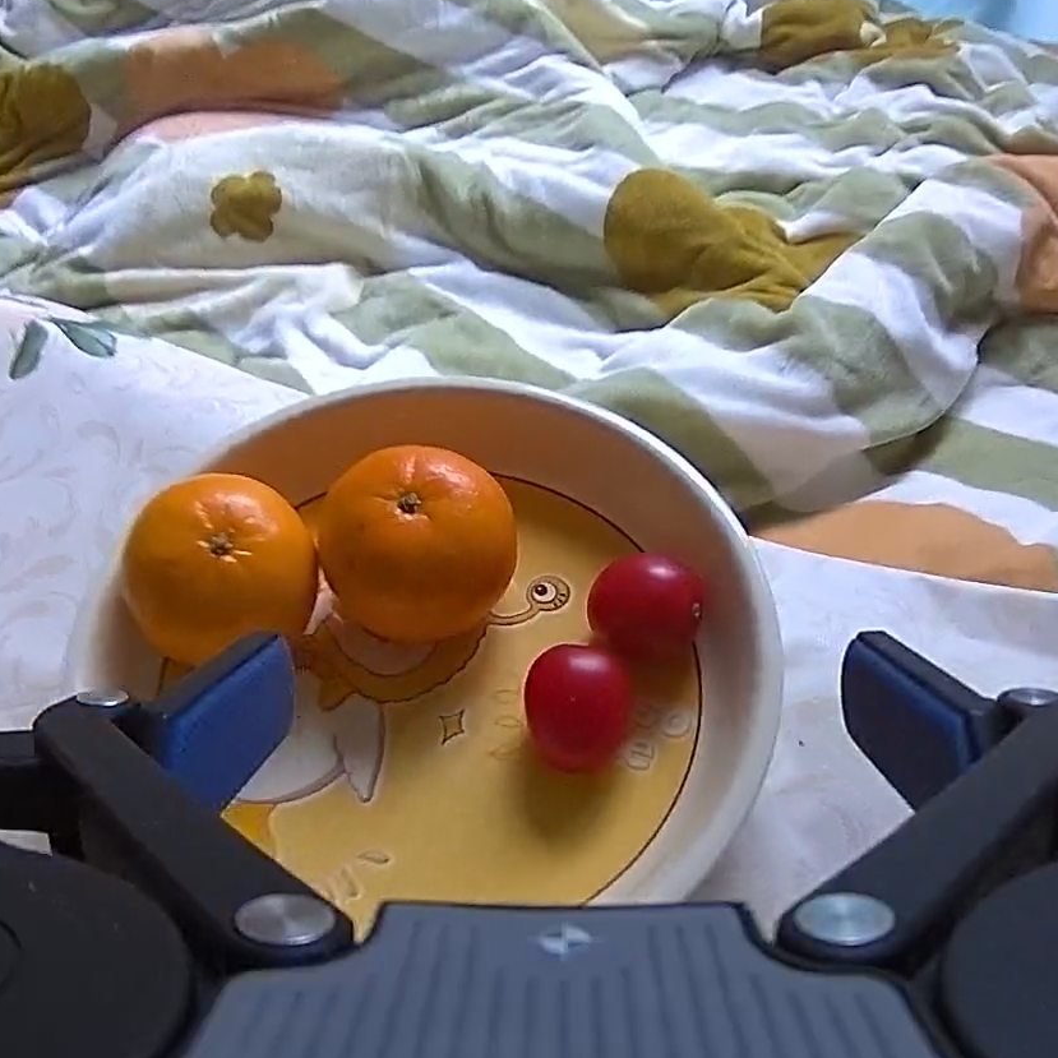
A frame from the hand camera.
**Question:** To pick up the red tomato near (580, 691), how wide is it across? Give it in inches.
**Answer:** 1.1 in

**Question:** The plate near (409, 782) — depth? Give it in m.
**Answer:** 0.242 m

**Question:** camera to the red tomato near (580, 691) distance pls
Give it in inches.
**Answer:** 9.2 in

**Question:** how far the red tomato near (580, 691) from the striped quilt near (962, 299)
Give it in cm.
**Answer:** 48.7 cm

